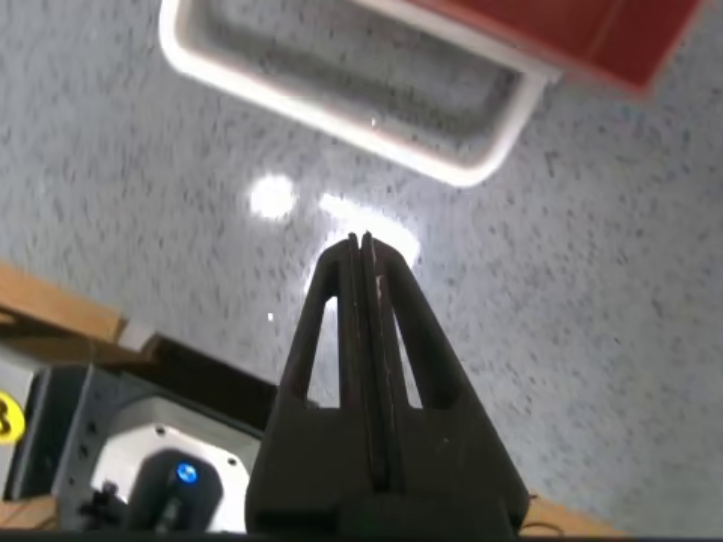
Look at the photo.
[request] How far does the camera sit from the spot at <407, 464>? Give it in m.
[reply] 0.071
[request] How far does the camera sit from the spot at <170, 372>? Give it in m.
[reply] 0.389
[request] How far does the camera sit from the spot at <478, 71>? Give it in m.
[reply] 0.226
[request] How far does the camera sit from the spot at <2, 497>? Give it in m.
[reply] 0.376
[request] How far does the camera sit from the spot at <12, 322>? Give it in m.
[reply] 0.362
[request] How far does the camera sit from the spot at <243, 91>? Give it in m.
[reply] 0.196
